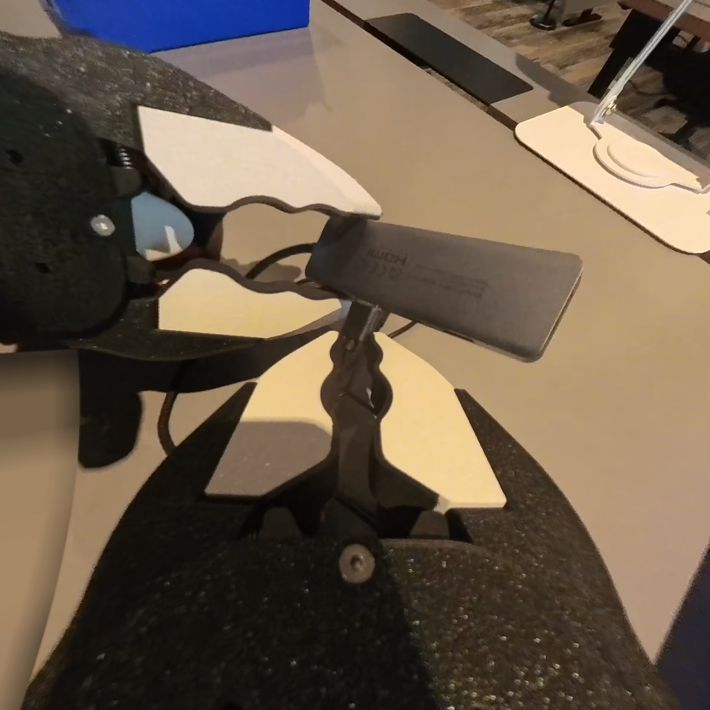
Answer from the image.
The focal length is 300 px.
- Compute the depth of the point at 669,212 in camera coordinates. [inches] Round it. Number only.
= 11
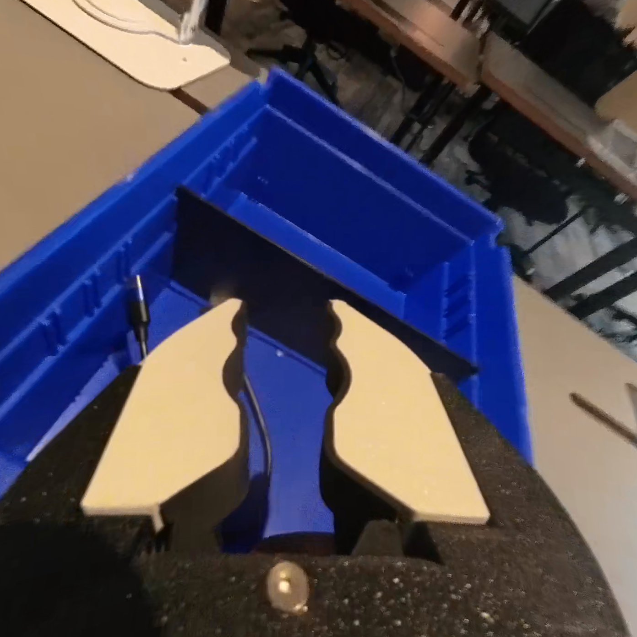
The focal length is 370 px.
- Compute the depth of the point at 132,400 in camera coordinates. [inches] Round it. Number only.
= 3
